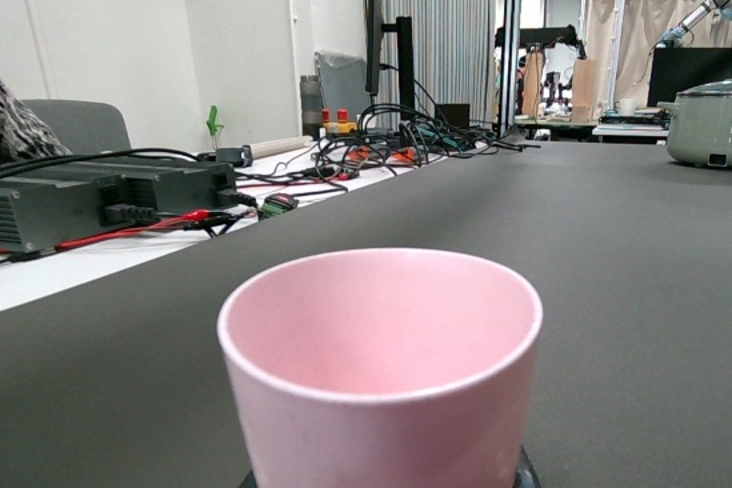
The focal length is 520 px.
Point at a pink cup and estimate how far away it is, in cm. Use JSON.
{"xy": [380, 363], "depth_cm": 14.9}
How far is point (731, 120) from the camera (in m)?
0.96
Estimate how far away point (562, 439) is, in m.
0.20
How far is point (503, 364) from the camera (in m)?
0.09
